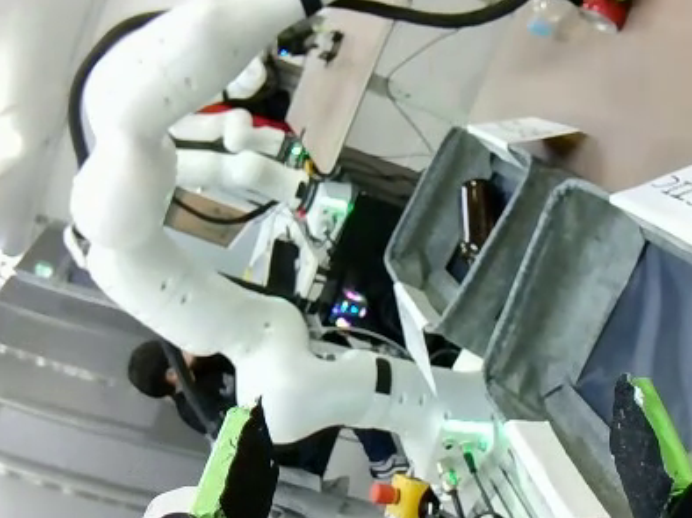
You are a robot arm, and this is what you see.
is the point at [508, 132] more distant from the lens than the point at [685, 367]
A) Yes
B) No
A
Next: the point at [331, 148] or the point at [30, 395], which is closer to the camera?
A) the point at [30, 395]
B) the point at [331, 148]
B
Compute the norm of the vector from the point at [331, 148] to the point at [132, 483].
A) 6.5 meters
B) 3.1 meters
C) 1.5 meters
B
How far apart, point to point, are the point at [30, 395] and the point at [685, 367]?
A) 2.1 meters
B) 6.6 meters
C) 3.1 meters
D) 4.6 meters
D
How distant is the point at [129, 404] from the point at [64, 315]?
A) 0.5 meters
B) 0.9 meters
B
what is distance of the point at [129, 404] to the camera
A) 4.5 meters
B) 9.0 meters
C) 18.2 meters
A
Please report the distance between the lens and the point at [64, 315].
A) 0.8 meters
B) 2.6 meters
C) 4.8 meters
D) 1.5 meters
C
